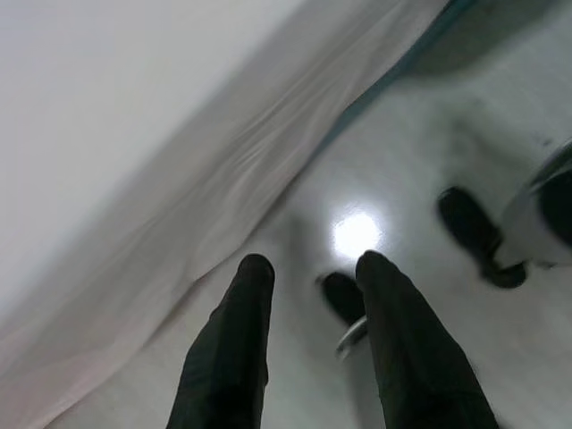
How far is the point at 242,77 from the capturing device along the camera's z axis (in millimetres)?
234

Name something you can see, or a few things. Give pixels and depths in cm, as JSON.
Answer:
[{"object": "floor", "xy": [429, 134], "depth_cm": 63.5}]

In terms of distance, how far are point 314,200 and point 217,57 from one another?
44.9 centimetres

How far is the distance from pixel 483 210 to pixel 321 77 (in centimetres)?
44.1

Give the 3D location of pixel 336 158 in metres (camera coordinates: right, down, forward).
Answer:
(0.085, -0.103, 0.655)

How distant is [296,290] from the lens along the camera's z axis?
0.65 m

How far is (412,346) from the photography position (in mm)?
68

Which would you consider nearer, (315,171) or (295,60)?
(295,60)

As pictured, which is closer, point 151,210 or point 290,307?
point 151,210

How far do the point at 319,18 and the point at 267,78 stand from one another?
5.1 cm

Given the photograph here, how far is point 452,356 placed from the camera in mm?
66

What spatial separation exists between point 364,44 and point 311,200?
0.38 meters

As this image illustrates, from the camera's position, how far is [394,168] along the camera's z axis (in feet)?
2.10

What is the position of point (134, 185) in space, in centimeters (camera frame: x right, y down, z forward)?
(-10.2, -2.0, 23.9)

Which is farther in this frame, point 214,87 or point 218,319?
point 214,87

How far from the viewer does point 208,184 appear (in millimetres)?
296

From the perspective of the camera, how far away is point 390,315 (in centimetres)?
7.7

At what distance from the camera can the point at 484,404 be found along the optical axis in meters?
0.06
